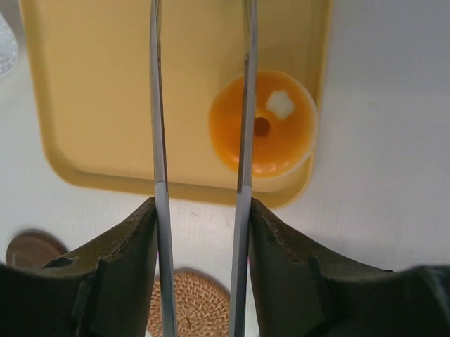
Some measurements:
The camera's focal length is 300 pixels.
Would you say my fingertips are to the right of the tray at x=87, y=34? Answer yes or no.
yes
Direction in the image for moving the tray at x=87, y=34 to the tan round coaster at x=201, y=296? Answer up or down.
down
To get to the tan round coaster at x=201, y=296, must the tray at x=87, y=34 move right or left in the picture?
right
